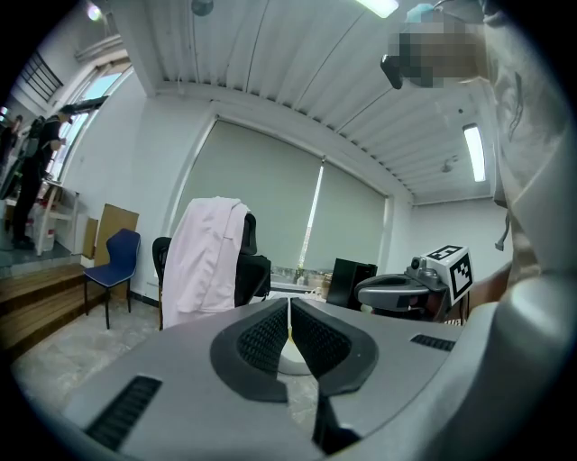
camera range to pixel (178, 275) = 0.35 m
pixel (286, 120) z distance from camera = 1.57 m
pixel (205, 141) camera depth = 1.45 m
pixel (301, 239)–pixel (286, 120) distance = 1.70 m
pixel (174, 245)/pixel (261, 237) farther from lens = pixel (261, 237)
